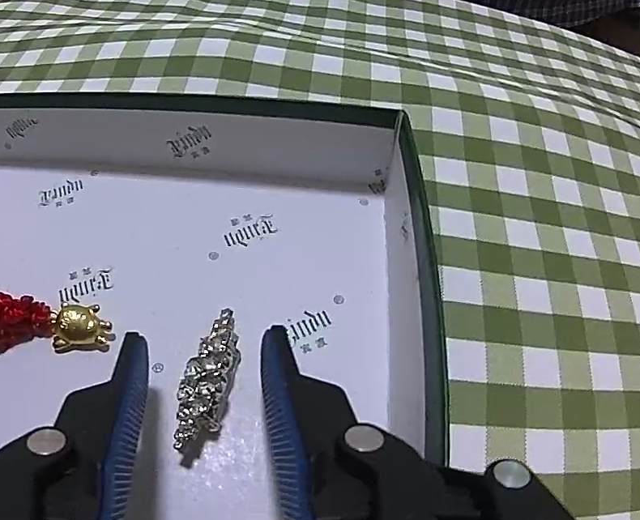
Work out which of the stiff crystal brooch at (208,377) and the spot at pixel (338,517) is closer to the camera.
=> The spot at pixel (338,517).
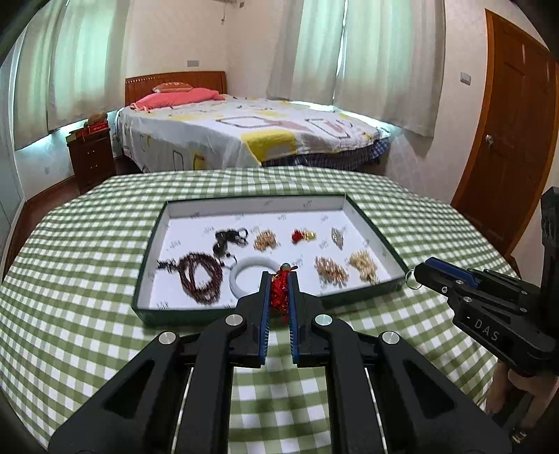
Work out which of the spot at pixel (456,196) and the dark green tray at (150,241) is closer to the camera.
=> The dark green tray at (150,241).
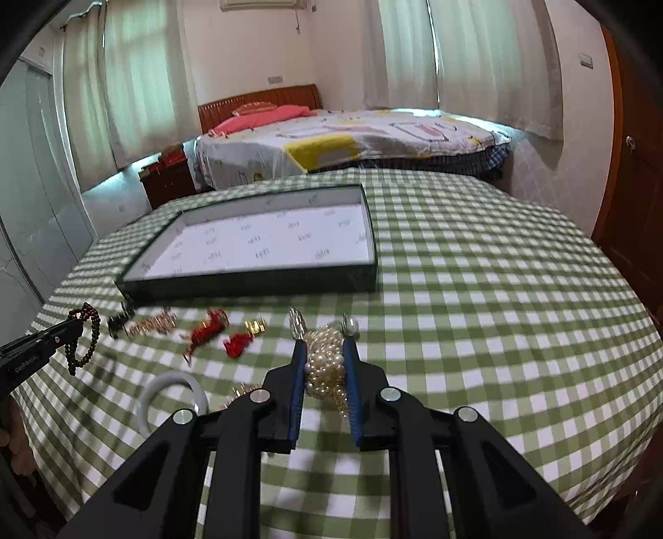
Work out which of the silver clip at (297,322) and the spot at pixel (271,215) is closer to the camera.
=> The silver clip at (297,322).
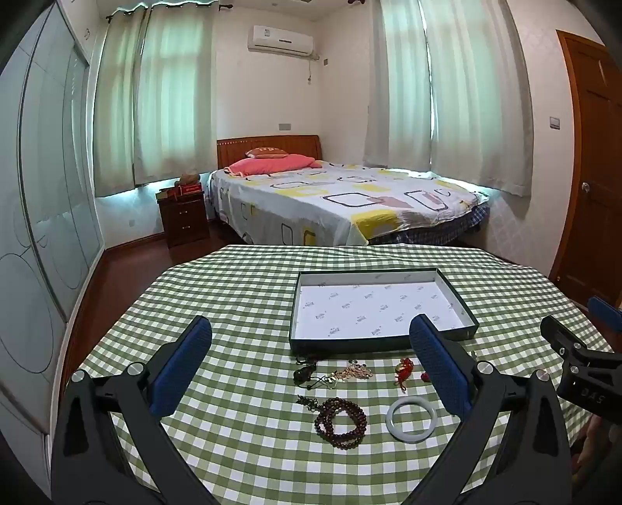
Work out which of the dark pendant at (305,375) and the spot at pixel (326,89) is closer to the camera.
=> The dark pendant at (305,375).
